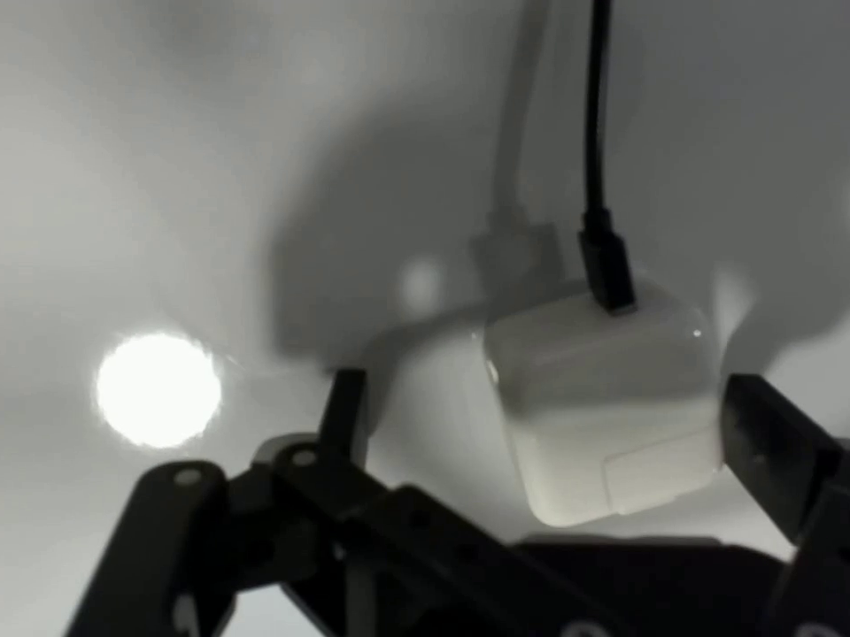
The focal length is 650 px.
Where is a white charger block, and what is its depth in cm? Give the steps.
Pixel: (604, 379)
Endpoints: (582, 295), (645, 508)
Apparent size = √((645 - 582)² + (508 - 295)²) = 222 px
Actual size ≈ 5.0 cm
Distance = focal length × actual size / apparent size = 650 × 5.0 / 222 = 14.6 cm
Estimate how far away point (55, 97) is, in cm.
12.7
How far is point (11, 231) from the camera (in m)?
0.14
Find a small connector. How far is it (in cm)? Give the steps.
Pixel: (600, 244)
Endpoints: (594, 210), (618, 312)
Apparent size = √((618 - 594)² + (312 - 210)²) = 105 px
Actual size ≈ 2.2 cm
Distance = focal length × actual size / apparent size = 650 × 2.2 / 105 = 13.6 cm
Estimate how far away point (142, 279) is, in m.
0.14
